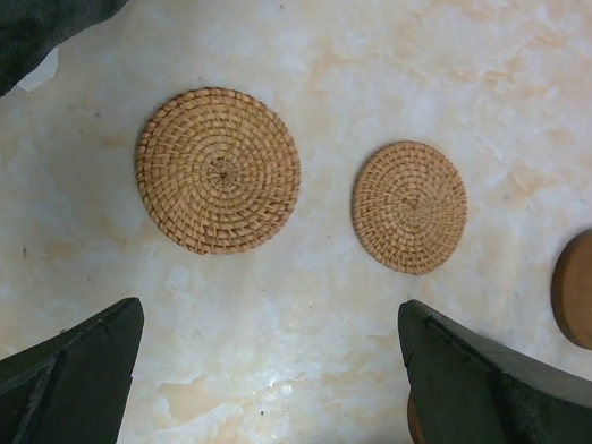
### In order to align with the wooden coaster at (x=588, y=281), should the arm translate left or right?
right

### hmm, the woven coaster at (x=218, y=162)... left of my hand or right?
left

